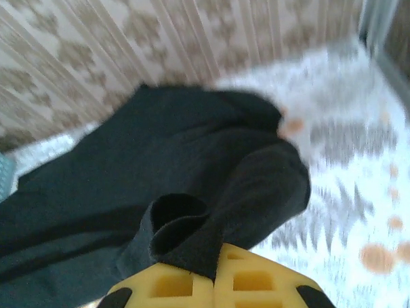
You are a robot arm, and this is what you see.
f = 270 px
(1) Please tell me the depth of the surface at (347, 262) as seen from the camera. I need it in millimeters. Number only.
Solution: 354
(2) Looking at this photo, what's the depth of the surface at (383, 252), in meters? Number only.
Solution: 0.346
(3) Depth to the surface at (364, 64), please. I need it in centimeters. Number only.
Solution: 48.7
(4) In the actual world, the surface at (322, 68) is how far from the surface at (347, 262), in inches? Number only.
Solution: 13.9
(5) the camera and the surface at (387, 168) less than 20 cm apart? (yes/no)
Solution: No
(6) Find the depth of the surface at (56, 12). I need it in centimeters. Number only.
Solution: 43.5
